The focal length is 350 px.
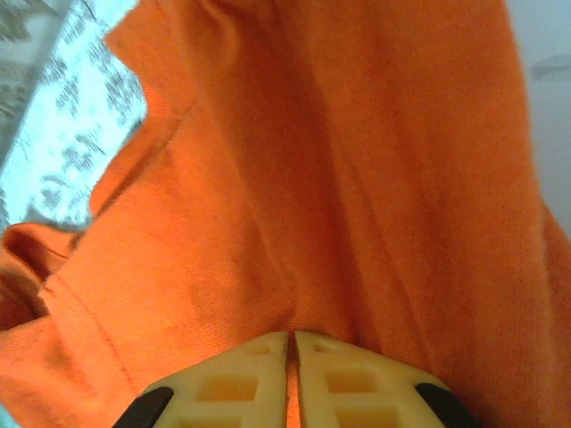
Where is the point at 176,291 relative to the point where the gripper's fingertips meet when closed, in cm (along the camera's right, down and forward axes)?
(-3.9, -1.0, 2.3)

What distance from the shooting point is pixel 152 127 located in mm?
117

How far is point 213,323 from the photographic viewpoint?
109 mm

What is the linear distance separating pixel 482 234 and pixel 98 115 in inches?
5.35

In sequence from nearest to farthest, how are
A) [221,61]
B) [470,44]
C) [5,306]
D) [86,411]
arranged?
[470,44] → [221,61] → [86,411] → [5,306]

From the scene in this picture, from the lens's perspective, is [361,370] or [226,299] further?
[226,299]

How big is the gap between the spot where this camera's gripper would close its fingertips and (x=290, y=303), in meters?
0.01

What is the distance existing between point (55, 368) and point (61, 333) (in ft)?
0.06

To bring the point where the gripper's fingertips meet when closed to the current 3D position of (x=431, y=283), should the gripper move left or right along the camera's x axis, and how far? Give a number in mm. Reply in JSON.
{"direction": "right", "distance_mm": 31}

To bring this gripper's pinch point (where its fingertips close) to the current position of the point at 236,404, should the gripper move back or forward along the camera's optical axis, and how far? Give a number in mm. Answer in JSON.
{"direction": "back", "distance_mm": 35}

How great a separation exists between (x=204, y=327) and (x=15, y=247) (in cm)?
13.8

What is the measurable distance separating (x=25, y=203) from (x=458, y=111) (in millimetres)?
210

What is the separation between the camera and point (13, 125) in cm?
20.2

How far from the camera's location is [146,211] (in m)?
0.12

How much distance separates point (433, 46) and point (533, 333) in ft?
0.20

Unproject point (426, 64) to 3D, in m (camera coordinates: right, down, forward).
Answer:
(0.029, -0.031, 0.072)

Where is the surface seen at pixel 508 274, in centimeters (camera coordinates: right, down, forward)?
(4.3, 1.2, 6.7)

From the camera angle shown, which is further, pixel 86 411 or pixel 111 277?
pixel 86 411

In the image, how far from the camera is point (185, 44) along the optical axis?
0.317 feet

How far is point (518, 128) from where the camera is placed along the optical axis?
0.209ft

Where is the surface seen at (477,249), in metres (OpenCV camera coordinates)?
(0.039, 0.007, 0.071)

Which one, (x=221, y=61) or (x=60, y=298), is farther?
(x=60, y=298)

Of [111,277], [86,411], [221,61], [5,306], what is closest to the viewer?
[221,61]

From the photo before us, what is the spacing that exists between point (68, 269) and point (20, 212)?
8.1cm

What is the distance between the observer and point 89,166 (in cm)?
14.3

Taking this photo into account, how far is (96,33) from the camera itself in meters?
0.13

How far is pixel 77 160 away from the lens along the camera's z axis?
147 mm
